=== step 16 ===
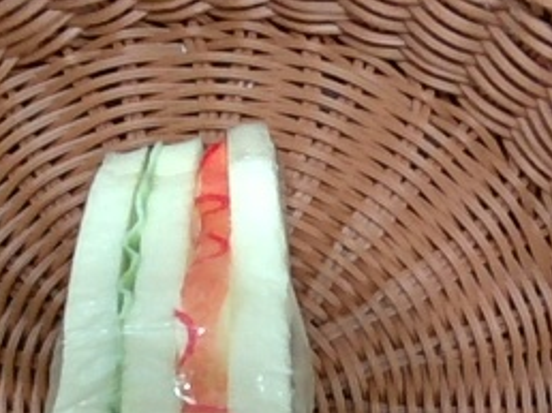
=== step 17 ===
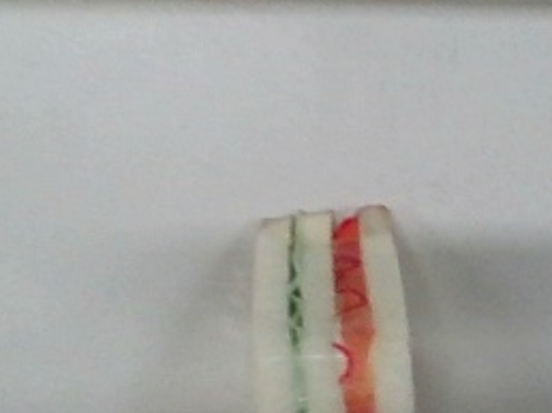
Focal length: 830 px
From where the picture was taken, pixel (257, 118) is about 30 cm away.
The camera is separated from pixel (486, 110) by 30 cm.
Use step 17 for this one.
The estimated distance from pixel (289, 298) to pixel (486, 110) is 10 cm.
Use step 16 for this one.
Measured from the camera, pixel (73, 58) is 24 cm away.
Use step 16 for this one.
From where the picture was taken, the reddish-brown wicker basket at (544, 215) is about 24 cm away.
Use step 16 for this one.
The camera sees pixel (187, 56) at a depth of 24 cm.
